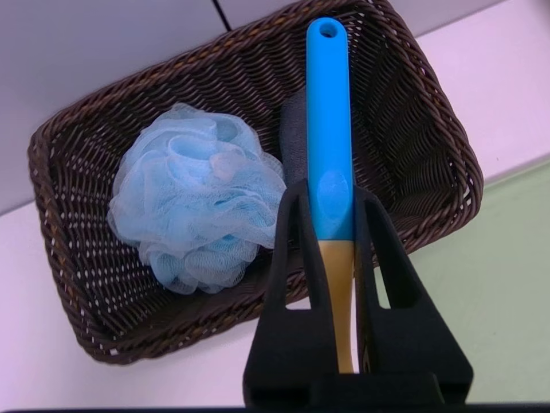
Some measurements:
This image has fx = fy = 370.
The light-blue bath pouf less wide than 70 mm?
A: Yes
B: No
B
How far off is the blue handle at (327, 103) from the rolled dark grey cloth at (292, 138)?
A: 417 mm
B: 197 mm
B
So how far away from us is the blue handle in this picture?
A: 113 mm
B: 209 mm
A
Okay, the light-blue bath pouf versus the rolled dark grey cloth: which one's closer to the camera?
A: the light-blue bath pouf
B: the rolled dark grey cloth
A
